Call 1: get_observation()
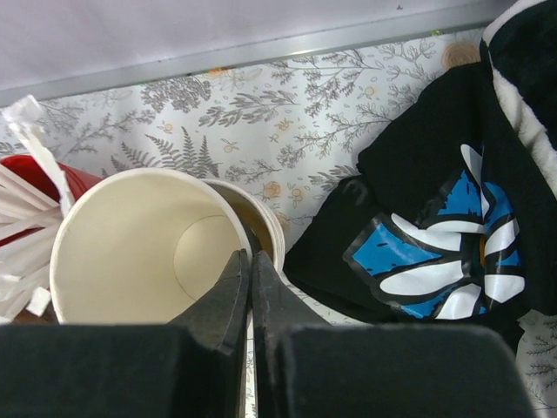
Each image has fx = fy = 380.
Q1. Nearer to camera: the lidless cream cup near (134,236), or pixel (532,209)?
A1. the lidless cream cup near (134,236)

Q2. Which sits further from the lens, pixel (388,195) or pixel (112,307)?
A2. pixel (388,195)

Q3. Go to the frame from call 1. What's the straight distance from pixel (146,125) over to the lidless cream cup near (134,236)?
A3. 27.1 cm

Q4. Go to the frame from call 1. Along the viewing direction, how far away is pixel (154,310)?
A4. 18.9 cm

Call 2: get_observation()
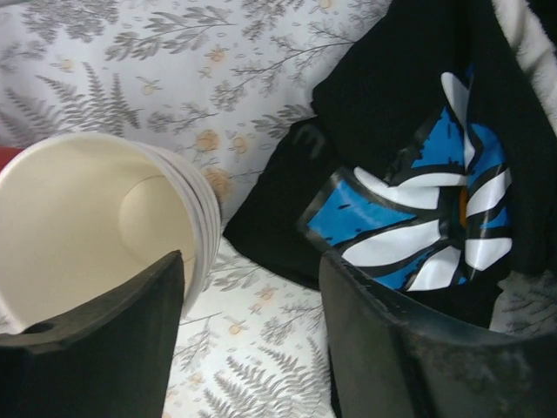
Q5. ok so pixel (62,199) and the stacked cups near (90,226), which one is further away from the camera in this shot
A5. the stacked cups near (90,226)

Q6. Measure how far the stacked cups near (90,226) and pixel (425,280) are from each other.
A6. 22.2 cm

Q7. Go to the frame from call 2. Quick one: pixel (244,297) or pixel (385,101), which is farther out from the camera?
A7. pixel (244,297)

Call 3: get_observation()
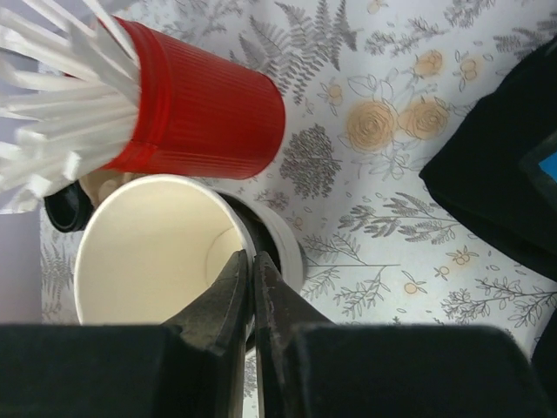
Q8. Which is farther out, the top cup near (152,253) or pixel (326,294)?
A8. pixel (326,294)

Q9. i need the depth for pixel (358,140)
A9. 30.5 cm

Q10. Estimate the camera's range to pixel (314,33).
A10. 32.5 cm

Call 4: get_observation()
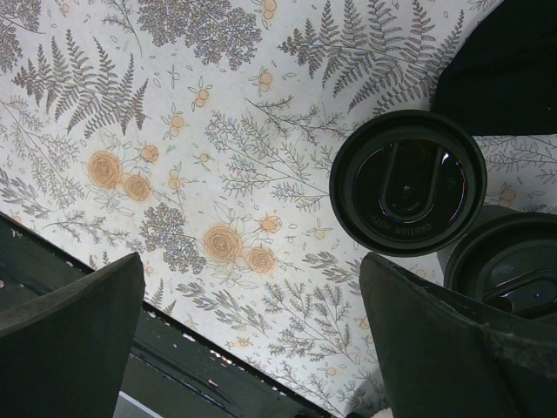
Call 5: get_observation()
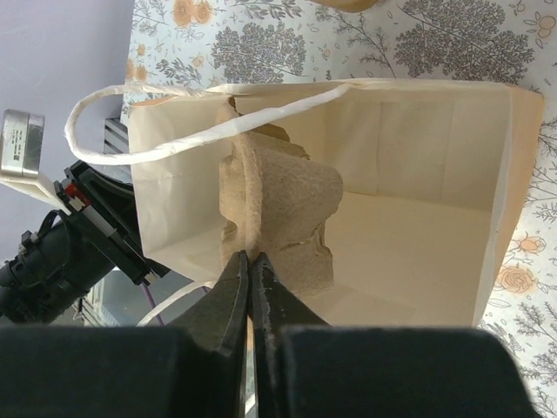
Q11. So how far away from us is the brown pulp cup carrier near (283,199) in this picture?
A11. 14.4 cm

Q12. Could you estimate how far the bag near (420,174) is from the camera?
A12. 39.4 cm

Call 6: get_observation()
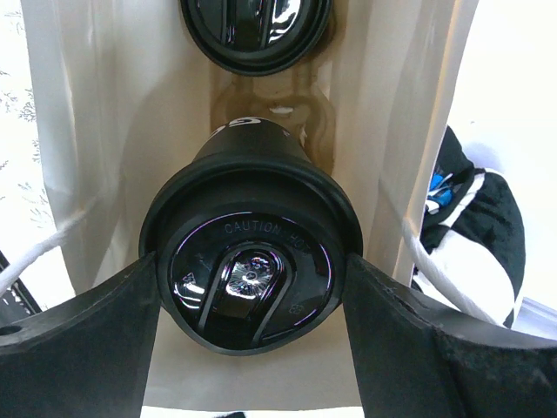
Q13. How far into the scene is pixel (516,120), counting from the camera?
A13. 66.2 cm

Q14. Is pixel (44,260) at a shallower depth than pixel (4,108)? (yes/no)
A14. no

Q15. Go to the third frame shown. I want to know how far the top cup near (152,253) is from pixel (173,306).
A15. 3.2 cm

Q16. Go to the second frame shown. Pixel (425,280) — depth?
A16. 26.9 cm

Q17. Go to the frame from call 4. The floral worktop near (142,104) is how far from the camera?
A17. 36.1 cm

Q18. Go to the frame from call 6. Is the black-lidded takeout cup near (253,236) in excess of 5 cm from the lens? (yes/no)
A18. yes

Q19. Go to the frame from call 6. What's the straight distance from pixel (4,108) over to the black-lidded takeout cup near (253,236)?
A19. 23.8 cm

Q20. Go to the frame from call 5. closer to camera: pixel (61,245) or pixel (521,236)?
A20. pixel (61,245)

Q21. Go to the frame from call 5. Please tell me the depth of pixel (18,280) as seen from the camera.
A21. 25.5 cm

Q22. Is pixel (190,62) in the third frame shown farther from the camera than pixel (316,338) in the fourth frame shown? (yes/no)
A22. no

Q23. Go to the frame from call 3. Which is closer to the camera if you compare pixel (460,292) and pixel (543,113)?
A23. pixel (543,113)

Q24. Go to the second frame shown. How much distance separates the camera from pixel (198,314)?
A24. 32.2 cm

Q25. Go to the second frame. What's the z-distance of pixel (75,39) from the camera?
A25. 30.4 cm

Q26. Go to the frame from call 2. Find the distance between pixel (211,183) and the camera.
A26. 31.3 cm

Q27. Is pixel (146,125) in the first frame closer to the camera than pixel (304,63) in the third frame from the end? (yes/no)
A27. no

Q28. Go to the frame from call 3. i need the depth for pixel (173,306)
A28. 19.5 cm

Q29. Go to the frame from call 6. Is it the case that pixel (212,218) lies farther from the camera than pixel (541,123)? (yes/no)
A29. no

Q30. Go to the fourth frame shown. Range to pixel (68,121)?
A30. 37.9 cm

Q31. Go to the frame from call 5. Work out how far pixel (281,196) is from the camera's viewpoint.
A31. 14.2 cm

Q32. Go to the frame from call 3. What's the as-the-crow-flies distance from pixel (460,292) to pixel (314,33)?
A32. 23.6 cm

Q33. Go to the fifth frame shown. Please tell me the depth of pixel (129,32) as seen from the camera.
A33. 66.5 cm

